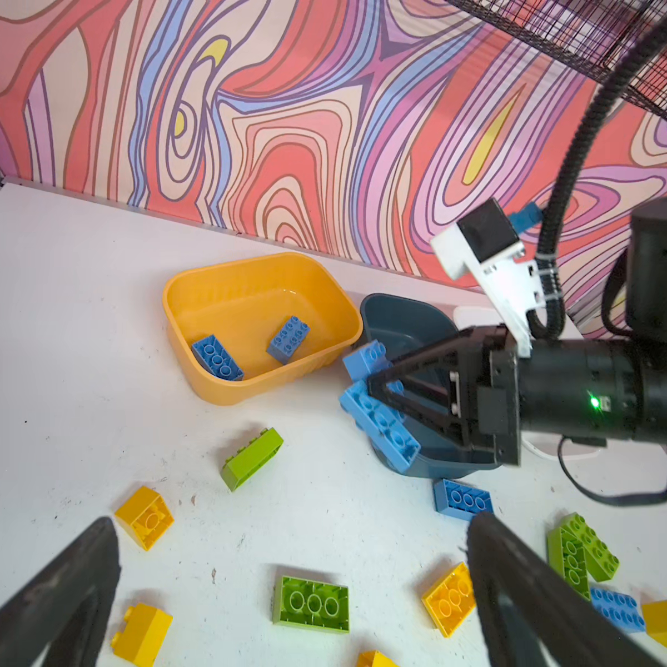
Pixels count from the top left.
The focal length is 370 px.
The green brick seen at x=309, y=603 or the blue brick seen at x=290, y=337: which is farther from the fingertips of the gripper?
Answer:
blue brick
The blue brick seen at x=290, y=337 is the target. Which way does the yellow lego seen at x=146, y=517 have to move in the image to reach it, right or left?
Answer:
right
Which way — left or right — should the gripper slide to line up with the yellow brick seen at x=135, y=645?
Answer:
left
